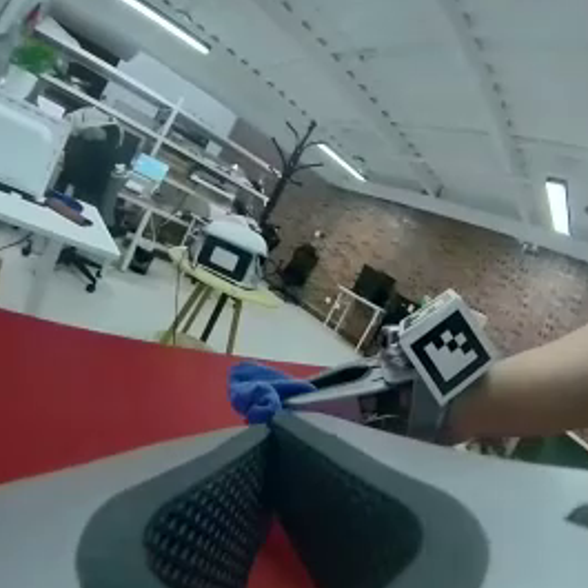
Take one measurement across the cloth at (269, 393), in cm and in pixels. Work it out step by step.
Actual size ≈ 6.7 cm
Opposite edges: (229, 393), (300, 393)
Size in the image = 300 − 229 = 71 px
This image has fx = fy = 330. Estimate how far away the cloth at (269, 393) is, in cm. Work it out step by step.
Distance = focal length × actual size / size in the image = 330 × 6.7 / 71 = 31.1 cm
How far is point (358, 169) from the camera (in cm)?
538.5
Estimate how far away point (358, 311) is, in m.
5.389
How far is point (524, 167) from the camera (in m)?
3.208
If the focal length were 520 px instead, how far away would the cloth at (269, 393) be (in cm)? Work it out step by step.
Distance = focal length × actual size / size in the image = 520 × 6.7 / 71 = 49.1 cm
